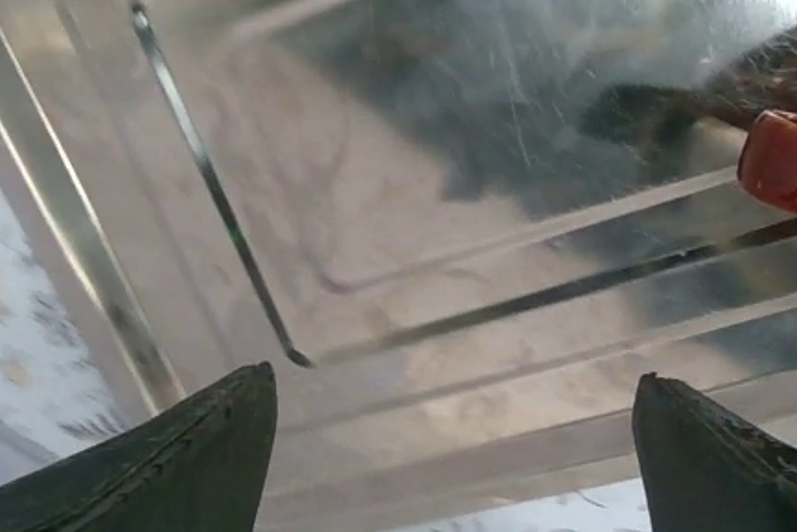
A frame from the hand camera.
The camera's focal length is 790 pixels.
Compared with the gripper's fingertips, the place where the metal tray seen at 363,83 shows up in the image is higher.
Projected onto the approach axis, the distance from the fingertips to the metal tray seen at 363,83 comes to 12.0 cm.
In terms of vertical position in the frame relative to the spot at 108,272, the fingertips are further down.
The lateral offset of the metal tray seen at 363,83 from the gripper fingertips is 2.9 cm to the left.
